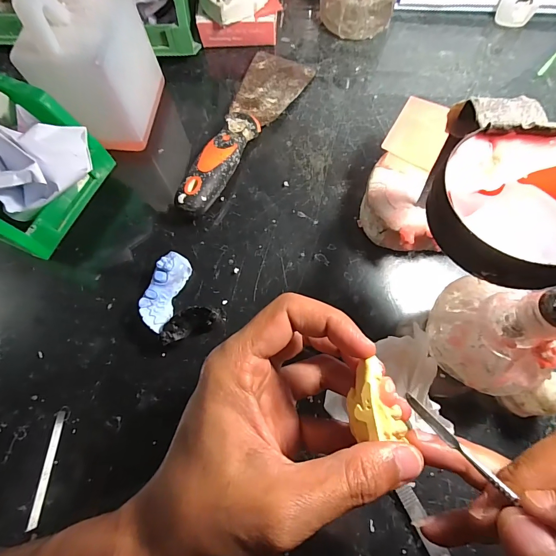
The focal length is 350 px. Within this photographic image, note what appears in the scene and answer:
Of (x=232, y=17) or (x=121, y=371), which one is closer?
(x=121, y=371)

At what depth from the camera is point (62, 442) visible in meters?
0.246

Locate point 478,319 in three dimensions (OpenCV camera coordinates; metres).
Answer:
(0.117, 0.025, 0.202)

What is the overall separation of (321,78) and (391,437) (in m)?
0.338

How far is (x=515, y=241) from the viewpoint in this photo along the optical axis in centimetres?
14.0

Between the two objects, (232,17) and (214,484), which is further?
(232,17)

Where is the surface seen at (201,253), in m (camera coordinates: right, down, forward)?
(-0.065, -0.021, 0.293)

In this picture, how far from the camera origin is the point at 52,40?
9.27 inches

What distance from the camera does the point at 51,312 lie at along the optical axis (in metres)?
0.279

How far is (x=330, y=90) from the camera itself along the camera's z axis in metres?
0.347

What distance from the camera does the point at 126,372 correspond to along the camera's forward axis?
261mm

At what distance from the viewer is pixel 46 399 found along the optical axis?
0.257m

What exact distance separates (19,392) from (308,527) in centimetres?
24.4

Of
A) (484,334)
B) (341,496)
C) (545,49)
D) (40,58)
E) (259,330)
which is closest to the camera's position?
(341,496)

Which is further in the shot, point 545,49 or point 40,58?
point 545,49

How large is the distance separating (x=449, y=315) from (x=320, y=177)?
0.545ft

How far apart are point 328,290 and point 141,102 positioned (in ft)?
0.764

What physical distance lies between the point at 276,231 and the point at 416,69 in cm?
23.1

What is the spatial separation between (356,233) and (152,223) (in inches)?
8.30

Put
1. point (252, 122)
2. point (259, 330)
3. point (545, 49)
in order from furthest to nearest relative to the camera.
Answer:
point (545, 49)
point (252, 122)
point (259, 330)

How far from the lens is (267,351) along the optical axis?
0.162 metres

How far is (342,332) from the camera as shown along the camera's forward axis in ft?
0.514

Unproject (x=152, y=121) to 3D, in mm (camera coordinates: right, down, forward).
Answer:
(-119, -149, 328)
